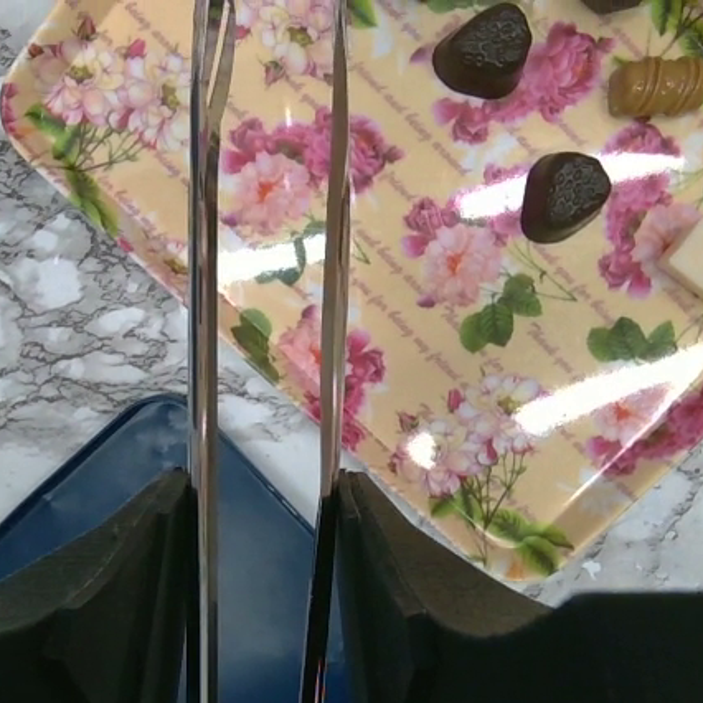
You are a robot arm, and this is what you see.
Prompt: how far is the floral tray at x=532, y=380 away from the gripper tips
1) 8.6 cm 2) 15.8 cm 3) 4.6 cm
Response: 2)

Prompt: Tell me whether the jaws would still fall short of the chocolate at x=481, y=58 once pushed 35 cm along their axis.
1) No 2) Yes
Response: 1)

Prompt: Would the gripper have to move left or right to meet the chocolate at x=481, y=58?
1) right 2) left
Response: 1)

